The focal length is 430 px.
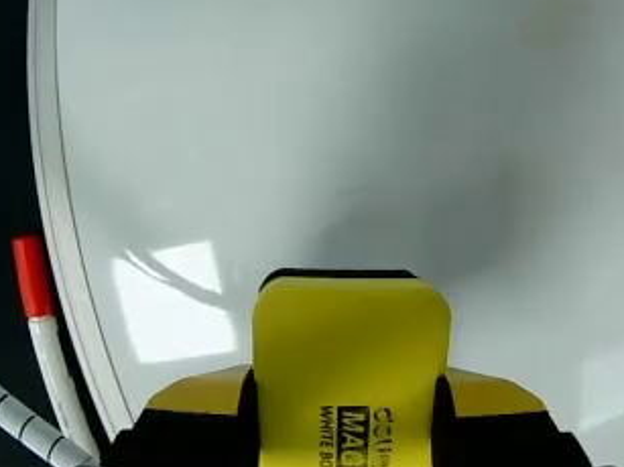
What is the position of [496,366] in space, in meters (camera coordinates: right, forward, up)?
(0.085, 0.181, -0.064)

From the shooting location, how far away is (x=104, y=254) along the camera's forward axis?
0.562ft

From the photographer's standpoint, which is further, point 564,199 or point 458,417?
point 564,199

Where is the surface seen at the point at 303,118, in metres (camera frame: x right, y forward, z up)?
(-0.004, 0.168, 0.046)

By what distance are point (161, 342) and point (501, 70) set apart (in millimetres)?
193

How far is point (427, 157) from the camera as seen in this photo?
0.561 feet

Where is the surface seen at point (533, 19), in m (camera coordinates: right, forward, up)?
(0.106, 0.167, 0.101)

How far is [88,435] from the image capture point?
0.586 ft

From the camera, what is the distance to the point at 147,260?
172mm

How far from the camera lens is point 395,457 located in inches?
3.82

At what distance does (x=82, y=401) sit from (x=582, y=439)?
0.876 feet

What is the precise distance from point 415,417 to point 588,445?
180 mm

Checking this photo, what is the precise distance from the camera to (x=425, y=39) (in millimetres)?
167

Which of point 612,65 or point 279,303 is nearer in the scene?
point 279,303

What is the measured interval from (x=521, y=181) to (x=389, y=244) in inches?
2.62

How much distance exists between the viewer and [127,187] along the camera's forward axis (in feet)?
0.55

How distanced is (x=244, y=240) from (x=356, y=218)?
0.05m

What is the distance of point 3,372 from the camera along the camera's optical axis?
0.18 meters

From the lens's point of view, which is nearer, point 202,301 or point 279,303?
point 279,303

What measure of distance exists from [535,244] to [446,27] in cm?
10.7

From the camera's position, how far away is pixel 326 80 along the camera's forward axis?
0.549 feet
